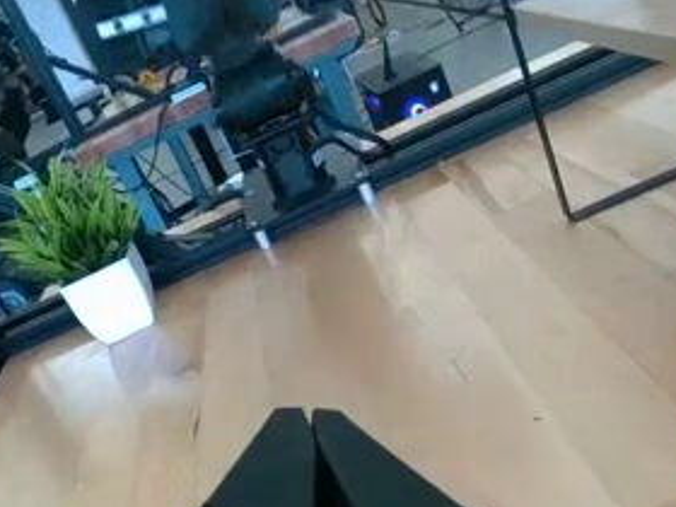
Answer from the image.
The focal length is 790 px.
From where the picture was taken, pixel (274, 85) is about 71cm away.
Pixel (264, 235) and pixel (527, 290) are 32cm apart.
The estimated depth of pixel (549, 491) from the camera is 34cm.
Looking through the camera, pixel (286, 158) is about 75cm away.
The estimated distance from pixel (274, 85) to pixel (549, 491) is 47cm.
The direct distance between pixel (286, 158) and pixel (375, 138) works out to 10cm.
